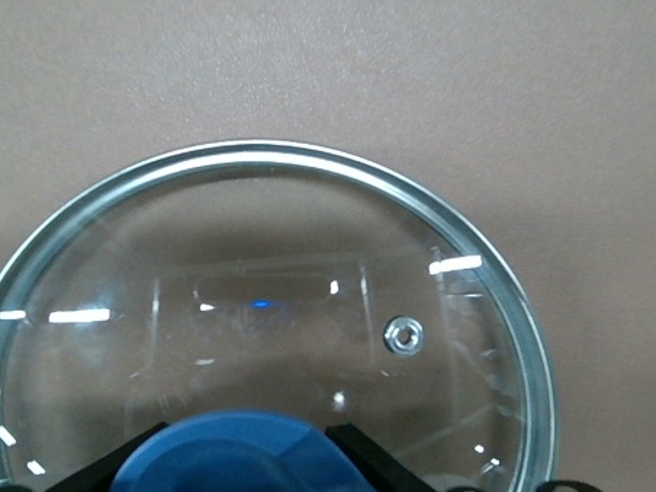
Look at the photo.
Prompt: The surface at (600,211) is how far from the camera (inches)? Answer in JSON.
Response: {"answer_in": 7.2}

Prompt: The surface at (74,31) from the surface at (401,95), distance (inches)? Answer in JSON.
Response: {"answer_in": 4.0}

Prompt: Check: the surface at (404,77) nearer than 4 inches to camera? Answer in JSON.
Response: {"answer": false}

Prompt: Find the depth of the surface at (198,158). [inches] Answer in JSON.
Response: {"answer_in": 6.6}

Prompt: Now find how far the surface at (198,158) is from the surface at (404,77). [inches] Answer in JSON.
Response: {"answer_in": 2.7}

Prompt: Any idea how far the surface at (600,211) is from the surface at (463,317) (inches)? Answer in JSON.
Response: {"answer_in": 2.2}

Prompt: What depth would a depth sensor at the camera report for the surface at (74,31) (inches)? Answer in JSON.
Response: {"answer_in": 6.4}

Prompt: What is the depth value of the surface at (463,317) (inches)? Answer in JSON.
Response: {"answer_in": 7.1}

